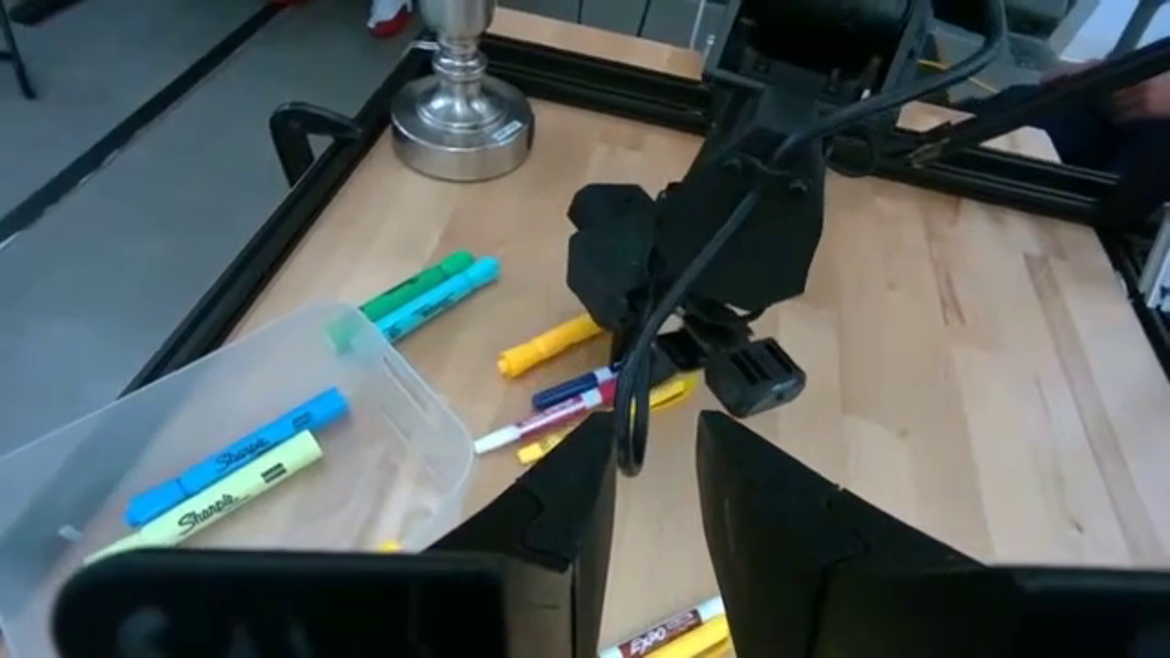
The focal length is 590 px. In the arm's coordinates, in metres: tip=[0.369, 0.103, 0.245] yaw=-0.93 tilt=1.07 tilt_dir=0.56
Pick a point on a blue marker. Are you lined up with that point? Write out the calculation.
Blue marker: pixel (322, 410)
Going straight down, the gripper lands: below the image
Error right in the image: about -0.145 m
Error up in the image: about 0.145 m
Image right, in the arm's axes = (cos(yaw), sin(yaw)) = (cos(-0.93), sin(-0.93)) = (0.598, -0.802)
Image up, in the arm's axes = (-sin(yaw), cos(yaw)) = (0.802, 0.598)
Move = error right * image right + error up * image up = -0.145 * (0.598, -0.802) + 0.145 * (0.802, 0.598) = (0.030, 0.203) m
Target = tip + move = (0.369, 0.103) + (0.030, 0.203) = (0.399, 0.306) m
Length of the move = sqrt(0.030^2 + 0.203^2) = 0.205 m
Lined up (within 0.02 m)? 0.205 >= 0.02, so no
